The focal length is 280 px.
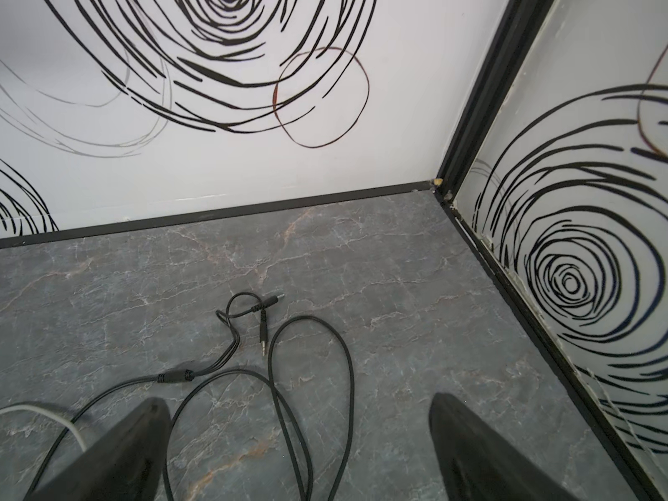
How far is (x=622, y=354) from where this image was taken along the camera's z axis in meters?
0.307

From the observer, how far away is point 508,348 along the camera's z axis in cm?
31.0

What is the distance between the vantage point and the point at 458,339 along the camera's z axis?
1.019 ft

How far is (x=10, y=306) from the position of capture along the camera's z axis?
11.04 inches

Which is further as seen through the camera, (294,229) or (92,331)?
(294,229)

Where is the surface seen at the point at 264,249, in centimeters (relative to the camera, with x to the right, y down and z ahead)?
(-9.4, -0.2, 36.1)

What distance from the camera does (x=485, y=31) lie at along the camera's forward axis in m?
0.349

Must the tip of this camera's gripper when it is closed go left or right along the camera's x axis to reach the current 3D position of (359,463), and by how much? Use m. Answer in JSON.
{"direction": "right", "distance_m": 0.033}

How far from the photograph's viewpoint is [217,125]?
0.341 metres

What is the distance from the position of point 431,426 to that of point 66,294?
1.322 ft

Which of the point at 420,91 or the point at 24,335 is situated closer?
the point at 24,335

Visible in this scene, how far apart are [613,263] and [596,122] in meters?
0.127

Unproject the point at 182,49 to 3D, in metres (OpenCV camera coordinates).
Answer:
(-0.162, -0.201, 0.278)

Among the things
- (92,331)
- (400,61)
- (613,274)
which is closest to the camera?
(92,331)

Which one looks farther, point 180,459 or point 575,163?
point 575,163

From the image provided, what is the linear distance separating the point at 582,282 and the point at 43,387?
557 mm

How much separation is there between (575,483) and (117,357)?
0.415 meters

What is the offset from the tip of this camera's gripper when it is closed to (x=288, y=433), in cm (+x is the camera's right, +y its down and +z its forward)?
(-2.8, 10.0, 14.9)

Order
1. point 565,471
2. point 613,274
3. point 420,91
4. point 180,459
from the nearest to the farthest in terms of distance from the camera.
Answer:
point 180,459 < point 565,471 < point 613,274 < point 420,91

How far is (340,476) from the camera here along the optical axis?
22.5 cm

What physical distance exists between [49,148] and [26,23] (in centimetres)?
13.0

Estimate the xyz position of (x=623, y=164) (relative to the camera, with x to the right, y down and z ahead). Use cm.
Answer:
(25.5, -7.2, 28.6)

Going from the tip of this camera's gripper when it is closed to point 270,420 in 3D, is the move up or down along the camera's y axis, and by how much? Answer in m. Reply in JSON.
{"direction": "down", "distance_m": 0.093}

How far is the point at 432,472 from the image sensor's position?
239 millimetres

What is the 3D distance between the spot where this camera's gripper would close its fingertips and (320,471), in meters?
0.180

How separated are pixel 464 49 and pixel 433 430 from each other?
401 mm

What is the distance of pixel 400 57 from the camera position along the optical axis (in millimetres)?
345
